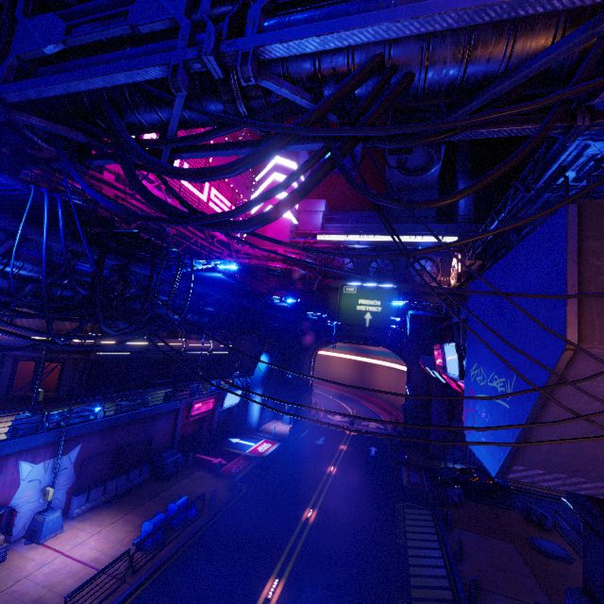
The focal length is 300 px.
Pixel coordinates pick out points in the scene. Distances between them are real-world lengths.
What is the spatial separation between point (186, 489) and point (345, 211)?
42.9 metres

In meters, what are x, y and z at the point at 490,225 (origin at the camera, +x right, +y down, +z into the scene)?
(17.70, -7.23, 28.39)

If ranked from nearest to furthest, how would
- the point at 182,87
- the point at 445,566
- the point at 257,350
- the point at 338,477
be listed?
the point at 182,87, the point at 445,566, the point at 338,477, the point at 257,350

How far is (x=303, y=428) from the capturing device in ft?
118

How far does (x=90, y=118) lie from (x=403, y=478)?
3003cm

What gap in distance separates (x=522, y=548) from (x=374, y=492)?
8.99 metres

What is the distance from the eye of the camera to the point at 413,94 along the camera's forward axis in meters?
4.44

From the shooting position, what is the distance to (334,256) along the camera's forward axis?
4.27 meters

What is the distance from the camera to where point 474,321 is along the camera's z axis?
11352 mm

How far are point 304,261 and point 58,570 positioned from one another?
56.1 feet

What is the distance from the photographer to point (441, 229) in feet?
132

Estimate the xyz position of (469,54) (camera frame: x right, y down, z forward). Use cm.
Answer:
(215, -318, 388)

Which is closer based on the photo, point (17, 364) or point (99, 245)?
point (99, 245)

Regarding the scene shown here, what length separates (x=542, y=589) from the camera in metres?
14.5

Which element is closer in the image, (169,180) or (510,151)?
(169,180)

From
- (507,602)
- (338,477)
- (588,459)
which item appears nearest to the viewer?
(588,459)

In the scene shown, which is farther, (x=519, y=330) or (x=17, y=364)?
(x=17, y=364)

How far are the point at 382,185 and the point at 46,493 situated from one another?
51551 millimetres

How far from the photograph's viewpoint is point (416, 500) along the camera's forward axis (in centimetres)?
2216

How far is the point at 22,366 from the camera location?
66.4ft

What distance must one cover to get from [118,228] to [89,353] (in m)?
9.15

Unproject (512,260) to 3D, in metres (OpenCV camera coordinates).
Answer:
(5.60, -1.09, 8.02)

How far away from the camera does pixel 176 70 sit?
4223 millimetres
